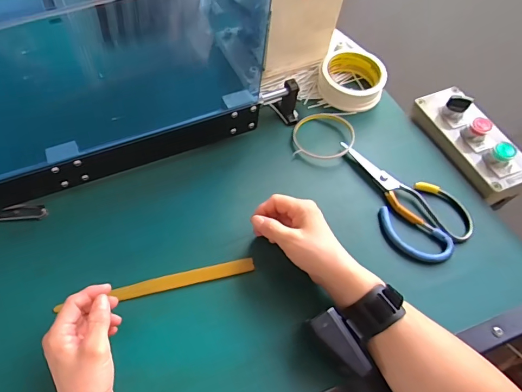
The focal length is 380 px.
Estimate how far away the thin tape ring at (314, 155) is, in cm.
53.5
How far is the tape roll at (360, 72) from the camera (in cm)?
57.1
